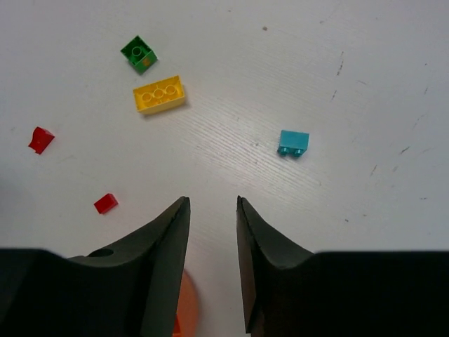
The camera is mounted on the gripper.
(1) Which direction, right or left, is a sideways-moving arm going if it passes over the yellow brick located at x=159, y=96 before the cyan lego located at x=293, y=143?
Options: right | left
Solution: right
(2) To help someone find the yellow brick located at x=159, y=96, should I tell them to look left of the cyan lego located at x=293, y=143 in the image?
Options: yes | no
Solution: yes
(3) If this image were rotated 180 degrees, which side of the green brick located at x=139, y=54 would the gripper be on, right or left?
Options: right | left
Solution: left
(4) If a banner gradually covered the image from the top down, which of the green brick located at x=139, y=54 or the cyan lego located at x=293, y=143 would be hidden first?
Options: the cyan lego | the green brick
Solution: the green brick
